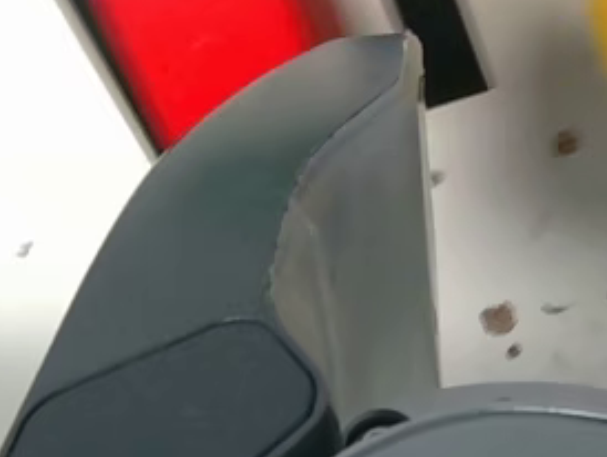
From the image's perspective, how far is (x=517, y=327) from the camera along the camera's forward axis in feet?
0.890

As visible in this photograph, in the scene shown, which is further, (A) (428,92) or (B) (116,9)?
(A) (428,92)

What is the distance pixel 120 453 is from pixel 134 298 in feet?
0.054

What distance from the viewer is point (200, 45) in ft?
0.608

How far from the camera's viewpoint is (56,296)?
11.25 inches

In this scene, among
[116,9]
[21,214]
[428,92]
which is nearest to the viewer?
[116,9]

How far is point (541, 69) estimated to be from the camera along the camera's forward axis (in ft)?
0.724

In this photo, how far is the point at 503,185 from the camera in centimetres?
24.2

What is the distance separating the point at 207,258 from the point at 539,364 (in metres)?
0.217

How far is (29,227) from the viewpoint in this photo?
271 millimetres

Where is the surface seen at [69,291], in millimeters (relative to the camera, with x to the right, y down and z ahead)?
(-72, 19, 284)

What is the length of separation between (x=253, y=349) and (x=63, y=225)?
205 millimetres

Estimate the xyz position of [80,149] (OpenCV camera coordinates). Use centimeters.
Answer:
(-6.2, -2.3, 25.3)

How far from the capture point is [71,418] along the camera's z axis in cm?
7.4

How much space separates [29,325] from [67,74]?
93mm

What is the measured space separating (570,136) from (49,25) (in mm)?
142

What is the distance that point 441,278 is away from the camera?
26.3cm

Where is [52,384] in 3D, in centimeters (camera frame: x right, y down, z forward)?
(-2.1, 1.3, 7.7)

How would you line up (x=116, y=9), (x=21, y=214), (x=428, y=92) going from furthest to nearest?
1. (x=21, y=214)
2. (x=428, y=92)
3. (x=116, y=9)

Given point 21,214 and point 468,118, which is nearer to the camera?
point 468,118

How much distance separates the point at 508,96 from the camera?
226 millimetres
